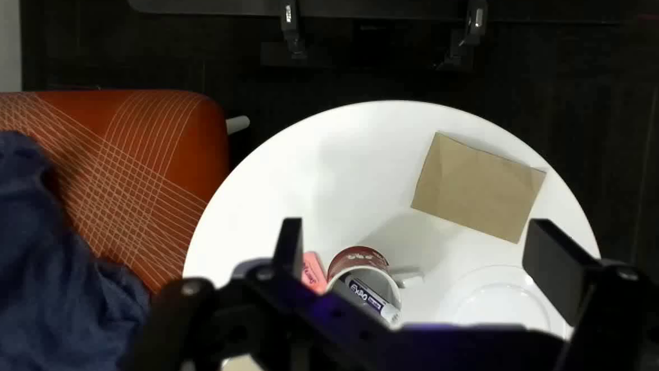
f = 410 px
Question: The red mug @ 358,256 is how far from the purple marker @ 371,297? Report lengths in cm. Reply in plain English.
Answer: The distance from the purple marker @ 371,297 to the red mug @ 358,256 is 5.2 cm.

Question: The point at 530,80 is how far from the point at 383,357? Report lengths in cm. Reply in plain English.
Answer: The distance from the point at 383,357 to the point at 530,80 is 138.5 cm.

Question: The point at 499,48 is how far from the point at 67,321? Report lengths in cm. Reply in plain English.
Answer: The distance from the point at 67,321 to the point at 499,48 is 131.8 cm.

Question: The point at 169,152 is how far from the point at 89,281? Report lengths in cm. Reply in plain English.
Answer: The distance from the point at 89,281 to the point at 169,152 is 30.1 cm.

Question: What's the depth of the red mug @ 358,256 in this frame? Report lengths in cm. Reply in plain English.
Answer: The depth of the red mug @ 358,256 is 52.1 cm.

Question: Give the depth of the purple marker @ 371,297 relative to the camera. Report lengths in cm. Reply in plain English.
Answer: The distance from the camera to the purple marker @ 371,297 is 50.3 cm.

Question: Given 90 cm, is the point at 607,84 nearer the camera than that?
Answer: Nope

